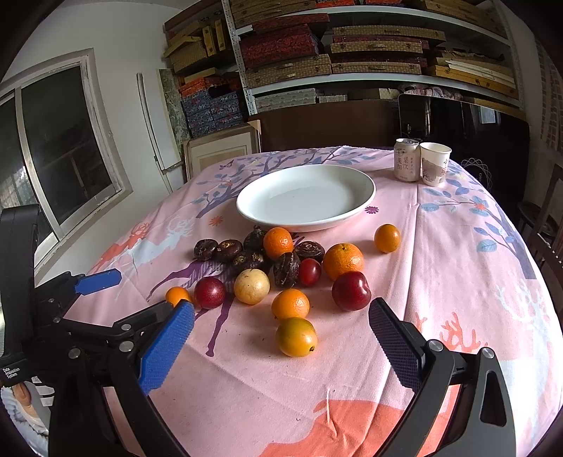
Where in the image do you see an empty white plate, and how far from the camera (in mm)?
[305, 196], 422 mm

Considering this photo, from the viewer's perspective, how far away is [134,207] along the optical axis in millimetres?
1197

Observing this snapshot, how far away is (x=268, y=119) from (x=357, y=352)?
1.382 m

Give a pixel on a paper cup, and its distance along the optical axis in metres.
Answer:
(435, 163), 0.341 metres

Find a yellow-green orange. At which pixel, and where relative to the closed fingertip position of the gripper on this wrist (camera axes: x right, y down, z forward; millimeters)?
(296,336), offset (10, 45, 40)

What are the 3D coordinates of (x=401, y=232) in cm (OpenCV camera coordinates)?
(17.6, -1.0, 28.9)

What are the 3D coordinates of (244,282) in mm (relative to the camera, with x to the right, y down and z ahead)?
(-43, 48, 234)

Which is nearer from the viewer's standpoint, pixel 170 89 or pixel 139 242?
pixel 139 242

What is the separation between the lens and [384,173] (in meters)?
0.468

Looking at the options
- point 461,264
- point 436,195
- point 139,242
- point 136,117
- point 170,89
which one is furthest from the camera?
point 170,89

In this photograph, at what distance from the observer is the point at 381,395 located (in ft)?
0.424

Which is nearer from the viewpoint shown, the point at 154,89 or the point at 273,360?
the point at 273,360

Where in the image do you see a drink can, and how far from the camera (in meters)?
(407, 158), 0.383 meters

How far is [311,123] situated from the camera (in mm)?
1164

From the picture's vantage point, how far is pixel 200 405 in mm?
144

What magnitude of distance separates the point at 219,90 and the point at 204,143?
0.481m

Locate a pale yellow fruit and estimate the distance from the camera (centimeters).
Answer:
(252,285), 23.2 centimeters

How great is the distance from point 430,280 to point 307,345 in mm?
164

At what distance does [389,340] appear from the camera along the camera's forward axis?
0.084 meters

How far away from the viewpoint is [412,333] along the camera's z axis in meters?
0.075

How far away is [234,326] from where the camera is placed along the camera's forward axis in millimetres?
223

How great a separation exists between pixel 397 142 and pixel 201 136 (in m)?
1.430
